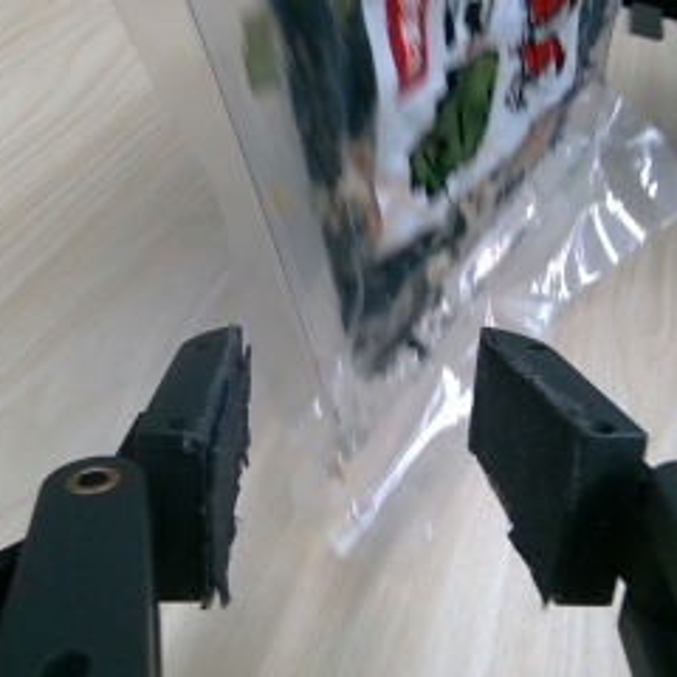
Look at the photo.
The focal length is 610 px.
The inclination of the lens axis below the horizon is 52 degrees.
